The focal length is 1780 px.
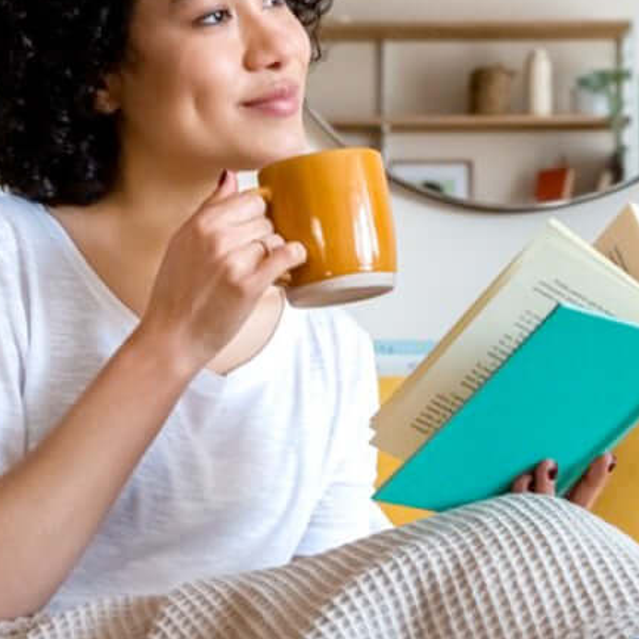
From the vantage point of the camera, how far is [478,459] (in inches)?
52.9

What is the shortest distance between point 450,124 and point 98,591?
1.15 m

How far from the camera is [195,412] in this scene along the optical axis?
1.45 m

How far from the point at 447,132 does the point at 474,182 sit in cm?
7

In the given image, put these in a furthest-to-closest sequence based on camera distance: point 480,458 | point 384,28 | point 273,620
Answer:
point 384,28, point 480,458, point 273,620

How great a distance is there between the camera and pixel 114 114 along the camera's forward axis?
157cm

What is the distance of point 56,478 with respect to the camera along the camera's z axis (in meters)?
1.24

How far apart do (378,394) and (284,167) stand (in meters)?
0.44

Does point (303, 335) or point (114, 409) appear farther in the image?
point (303, 335)

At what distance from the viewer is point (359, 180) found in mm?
1286

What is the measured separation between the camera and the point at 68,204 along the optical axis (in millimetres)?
1536

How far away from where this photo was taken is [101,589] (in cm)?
139

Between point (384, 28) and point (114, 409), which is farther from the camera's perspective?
point (384, 28)

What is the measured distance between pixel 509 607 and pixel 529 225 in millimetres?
1374

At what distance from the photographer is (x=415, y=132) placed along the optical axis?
2386mm

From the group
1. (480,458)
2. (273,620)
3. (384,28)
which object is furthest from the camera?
(384,28)

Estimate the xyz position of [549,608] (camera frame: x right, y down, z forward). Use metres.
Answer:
(0.14, 0.17, 1.06)

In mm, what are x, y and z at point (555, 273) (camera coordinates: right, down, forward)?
(170, -33, 1277)

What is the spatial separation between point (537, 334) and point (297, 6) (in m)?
0.71

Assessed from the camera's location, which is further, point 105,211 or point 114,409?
point 105,211

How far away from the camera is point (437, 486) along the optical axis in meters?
1.35

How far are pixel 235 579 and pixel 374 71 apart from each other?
1320 mm

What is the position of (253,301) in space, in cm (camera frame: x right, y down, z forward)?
(-5, -1, 125)
